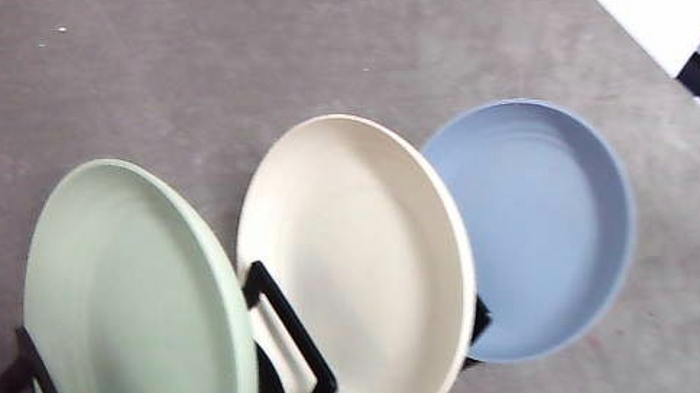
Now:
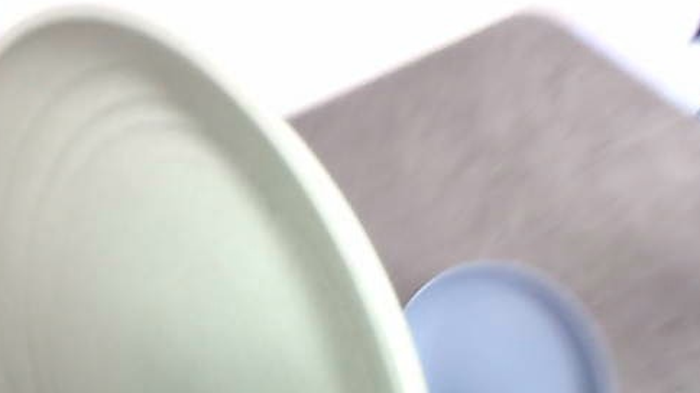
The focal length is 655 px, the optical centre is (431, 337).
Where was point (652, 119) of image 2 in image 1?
[659, 90]
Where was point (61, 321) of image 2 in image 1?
out of view
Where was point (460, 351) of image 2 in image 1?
[475, 194]
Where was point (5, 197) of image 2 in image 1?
out of view
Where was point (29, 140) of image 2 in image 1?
out of view
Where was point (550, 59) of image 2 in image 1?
[574, 13]
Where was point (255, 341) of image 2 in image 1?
out of view
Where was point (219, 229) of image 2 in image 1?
out of view
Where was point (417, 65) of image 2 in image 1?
out of view
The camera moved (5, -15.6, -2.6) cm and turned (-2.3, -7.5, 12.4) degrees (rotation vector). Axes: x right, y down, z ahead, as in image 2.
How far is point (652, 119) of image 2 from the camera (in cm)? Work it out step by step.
In image 1: (659, 90)
Lens distortion: small
Without the rotation = (659, 90) rotated by (2.3, 7.5, -12.4) degrees = (698, -10)
Shift in y = -10 − 119 = -129 px
Pixels from centre = -10 − 337 = -347 px
Depth = (focal length × move down − pixels from centre × move ahead) / shift = (655 × (-15.6) − (-347) × (-2.6)) / (-129) = (-10218 − 902.2) / (-129) = -11120.2 / (-129) = 86.2 cm
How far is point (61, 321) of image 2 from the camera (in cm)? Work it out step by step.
In image 1: out of view, so can't triangulate
Estimated depth ≈ 18.5 cm
